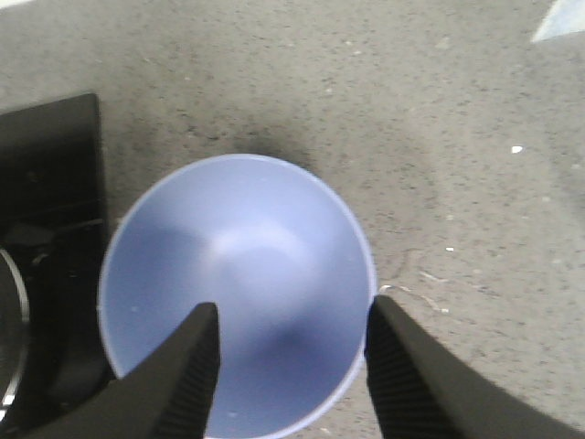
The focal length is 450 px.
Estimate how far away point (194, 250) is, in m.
0.305
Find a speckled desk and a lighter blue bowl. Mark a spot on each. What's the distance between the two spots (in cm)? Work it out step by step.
Speckled desk: pixel (457, 137), depth ≈ 31.5 cm
Lighter blue bowl: pixel (236, 291), depth ≈ 30.0 cm
Gap in the image plane ≈ 18.6 cm
Depth gap = 31.5 - 30.0 = 1.5 cm
Total distance = √(gap in the image plane² + depth gap²) = √(18.6² + 1.5²) = 18.7 cm
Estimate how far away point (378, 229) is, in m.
0.306
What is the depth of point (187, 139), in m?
0.345
